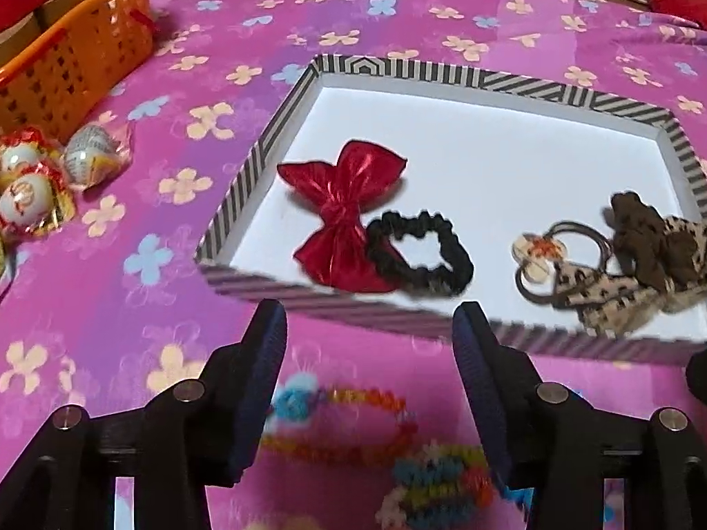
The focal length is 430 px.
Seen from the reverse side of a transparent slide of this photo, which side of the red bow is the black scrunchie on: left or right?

left

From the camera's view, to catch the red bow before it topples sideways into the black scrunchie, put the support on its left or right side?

right

